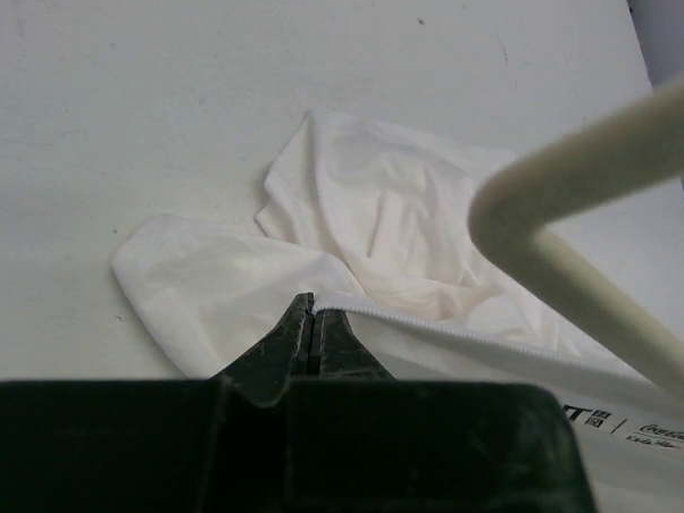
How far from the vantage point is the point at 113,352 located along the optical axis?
0.262m

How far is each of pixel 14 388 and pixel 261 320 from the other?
0.273 m

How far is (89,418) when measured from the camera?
0.033 meters

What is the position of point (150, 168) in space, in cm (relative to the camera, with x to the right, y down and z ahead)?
(-13.0, -6.0, 29.9)

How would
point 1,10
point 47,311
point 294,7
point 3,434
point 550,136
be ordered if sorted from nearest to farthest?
point 3,434 → point 47,311 → point 1,10 → point 294,7 → point 550,136

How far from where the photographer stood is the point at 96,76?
0.981 ft

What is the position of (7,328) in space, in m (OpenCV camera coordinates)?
(-0.187, 0.040, 0.243)

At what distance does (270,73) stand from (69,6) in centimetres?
14.5

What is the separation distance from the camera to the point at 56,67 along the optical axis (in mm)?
290

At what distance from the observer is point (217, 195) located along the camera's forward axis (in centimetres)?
31.4

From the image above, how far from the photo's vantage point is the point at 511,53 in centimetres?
50.1

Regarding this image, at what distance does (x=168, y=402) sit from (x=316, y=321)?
8.6 cm

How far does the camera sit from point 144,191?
29.4cm

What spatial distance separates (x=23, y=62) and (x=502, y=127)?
413mm

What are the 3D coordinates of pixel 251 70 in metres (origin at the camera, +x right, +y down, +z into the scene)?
(-0.072, -0.148, 0.352)

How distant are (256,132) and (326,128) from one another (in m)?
0.060

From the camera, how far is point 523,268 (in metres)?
0.076

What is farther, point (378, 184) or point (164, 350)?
point (378, 184)

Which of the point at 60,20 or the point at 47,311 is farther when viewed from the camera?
the point at 60,20

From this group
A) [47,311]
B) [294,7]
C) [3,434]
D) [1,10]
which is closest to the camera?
[3,434]

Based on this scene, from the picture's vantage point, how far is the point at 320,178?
350 millimetres

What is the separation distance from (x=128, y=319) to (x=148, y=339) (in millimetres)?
17

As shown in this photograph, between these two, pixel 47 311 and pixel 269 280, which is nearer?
pixel 47 311
